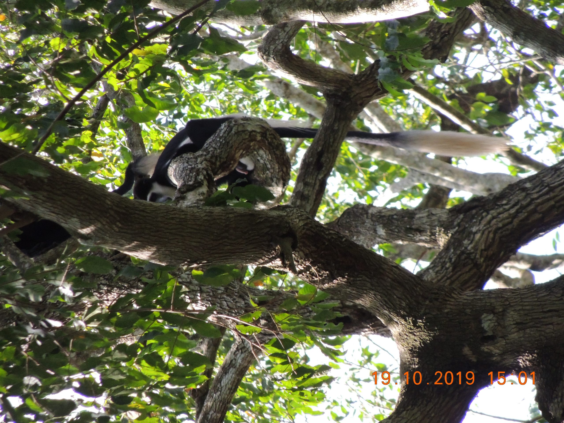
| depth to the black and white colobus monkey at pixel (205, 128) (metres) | 1.6 |
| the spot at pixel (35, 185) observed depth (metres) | 0.9 |
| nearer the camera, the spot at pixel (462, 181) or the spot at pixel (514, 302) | spot at pixel (514, 302) |
